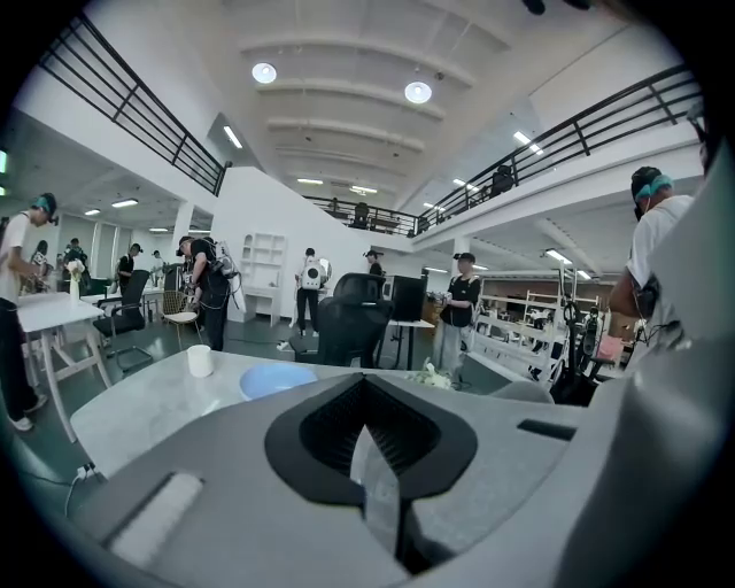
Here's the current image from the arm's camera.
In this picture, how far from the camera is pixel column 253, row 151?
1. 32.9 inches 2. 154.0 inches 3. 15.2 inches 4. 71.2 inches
2
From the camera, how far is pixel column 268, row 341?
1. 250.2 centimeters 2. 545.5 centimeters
1
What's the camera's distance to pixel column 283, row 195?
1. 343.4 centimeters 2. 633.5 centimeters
1
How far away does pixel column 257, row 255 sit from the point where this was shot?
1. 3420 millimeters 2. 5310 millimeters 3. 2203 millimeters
1
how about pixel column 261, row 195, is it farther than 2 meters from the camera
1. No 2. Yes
2
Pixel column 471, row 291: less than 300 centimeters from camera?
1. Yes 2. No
1
